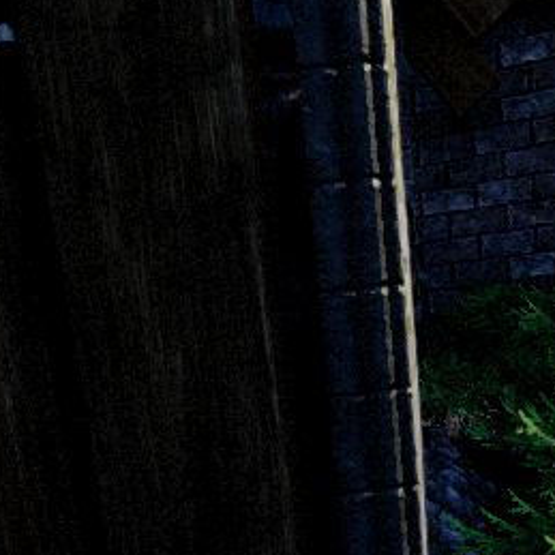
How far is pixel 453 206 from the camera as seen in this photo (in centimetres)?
563

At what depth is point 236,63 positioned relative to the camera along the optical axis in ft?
3.75

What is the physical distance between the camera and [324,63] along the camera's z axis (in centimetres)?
125

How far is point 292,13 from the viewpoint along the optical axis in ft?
4.11

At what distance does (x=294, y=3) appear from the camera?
49.3 inches

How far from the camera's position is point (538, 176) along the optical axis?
551 cm

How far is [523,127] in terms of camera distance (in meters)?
5.54

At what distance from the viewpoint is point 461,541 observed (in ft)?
10.3
